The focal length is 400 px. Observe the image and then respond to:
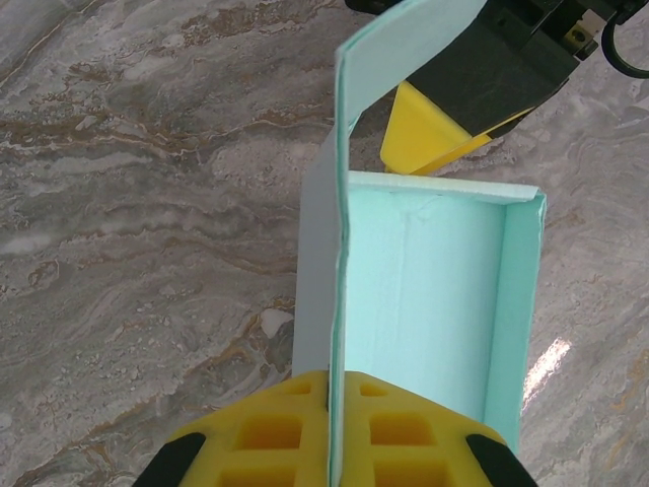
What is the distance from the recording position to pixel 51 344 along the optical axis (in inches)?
10.25

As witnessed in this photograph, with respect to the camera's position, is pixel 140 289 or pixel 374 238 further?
pixel 140 289

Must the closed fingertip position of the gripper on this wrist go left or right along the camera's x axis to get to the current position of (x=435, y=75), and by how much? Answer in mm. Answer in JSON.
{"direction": "right", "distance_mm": 39}

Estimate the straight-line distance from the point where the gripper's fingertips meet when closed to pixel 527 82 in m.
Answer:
0.128

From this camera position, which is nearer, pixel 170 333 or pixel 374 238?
pixel 374 238

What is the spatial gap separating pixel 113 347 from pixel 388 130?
0.742 ft

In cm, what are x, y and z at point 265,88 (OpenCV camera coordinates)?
(-5.0, -12.2, 31.2)

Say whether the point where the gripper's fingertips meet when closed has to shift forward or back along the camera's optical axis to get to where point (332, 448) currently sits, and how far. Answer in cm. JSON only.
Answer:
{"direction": "back", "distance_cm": 3.5}

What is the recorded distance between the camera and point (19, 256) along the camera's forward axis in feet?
0.889

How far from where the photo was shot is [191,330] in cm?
26.9

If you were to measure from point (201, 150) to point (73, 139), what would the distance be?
94 mm

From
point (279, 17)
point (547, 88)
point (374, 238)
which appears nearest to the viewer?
point (547, 88)

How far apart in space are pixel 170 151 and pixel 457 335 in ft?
0.774

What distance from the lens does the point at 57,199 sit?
281mm

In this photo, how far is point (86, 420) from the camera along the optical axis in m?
0.252

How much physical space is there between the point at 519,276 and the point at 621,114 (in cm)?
23.1

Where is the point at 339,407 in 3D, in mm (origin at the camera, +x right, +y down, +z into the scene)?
(2, 27, 66)

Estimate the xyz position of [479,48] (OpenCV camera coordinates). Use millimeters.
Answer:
(55, -72, 145)

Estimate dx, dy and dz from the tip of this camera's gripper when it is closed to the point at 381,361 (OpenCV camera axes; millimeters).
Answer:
(26, 27, 116)

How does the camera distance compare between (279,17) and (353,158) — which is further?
(279,17)

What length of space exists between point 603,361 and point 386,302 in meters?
0.191

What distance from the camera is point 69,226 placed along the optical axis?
0.911ft

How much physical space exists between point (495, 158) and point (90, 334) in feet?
1.052

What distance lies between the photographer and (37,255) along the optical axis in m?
0.272

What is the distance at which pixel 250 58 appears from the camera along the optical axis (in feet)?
1.040

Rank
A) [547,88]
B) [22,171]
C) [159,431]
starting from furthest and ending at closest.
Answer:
[22,171], [159,431], [547,88]

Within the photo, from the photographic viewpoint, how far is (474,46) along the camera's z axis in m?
0.145
